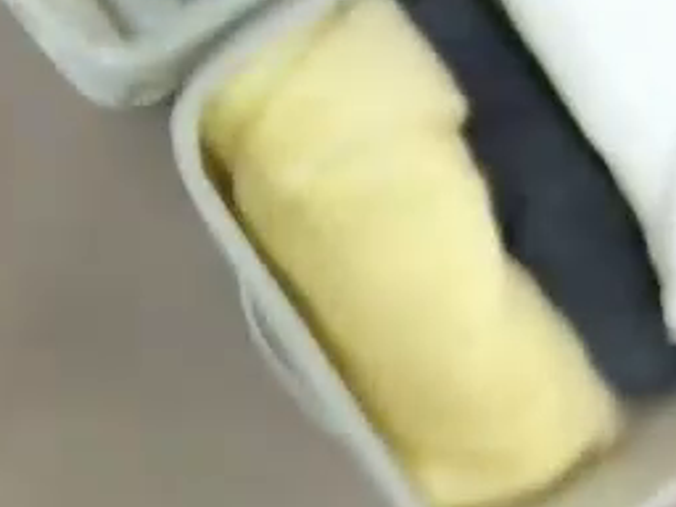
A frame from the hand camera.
Input: Taking 80 centimetres as the threshold, is pixel (368,194) beyond it from the camera? (yes/no)
Output: No
Input: Is pixel (437,64) in excess of 60 centimetres from the lens? (yes/no)
Output: No
Input: Give me the range from the camera to the yellow roll at (415,294). No need to be exact. Don't use digits.
Output: Thirty-five centimetres
Input: Camera-to-pixel (510,178) range? No need to be exact. Don't use digits.
Output: Thirty-seven centimetres
